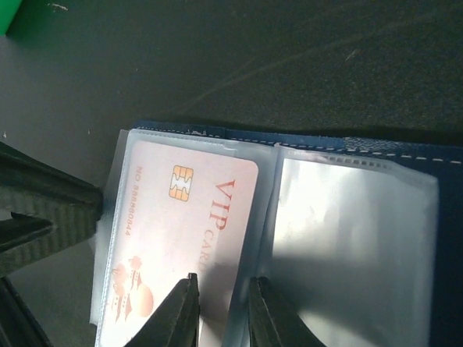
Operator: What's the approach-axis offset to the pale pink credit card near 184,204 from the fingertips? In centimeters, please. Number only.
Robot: 1.9
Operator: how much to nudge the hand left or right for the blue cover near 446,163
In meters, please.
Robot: right by 0.051
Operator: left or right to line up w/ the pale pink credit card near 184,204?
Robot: left
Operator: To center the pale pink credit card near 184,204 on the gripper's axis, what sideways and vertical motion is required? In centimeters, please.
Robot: left by 1.3, up by 2.2
